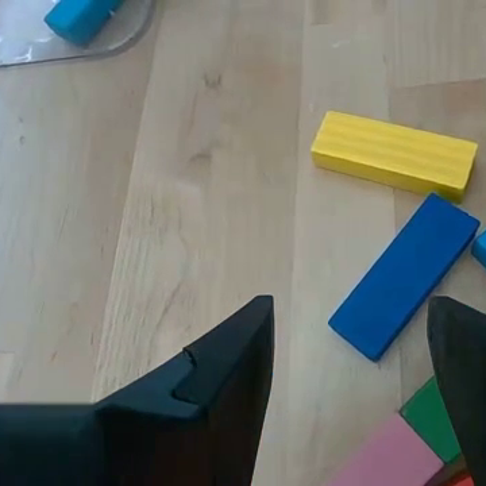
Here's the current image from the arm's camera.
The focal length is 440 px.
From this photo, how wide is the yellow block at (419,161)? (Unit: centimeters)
2.7 cm.
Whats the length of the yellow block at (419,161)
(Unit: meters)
0.071 m.
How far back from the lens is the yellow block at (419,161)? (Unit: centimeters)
19.3 cm.
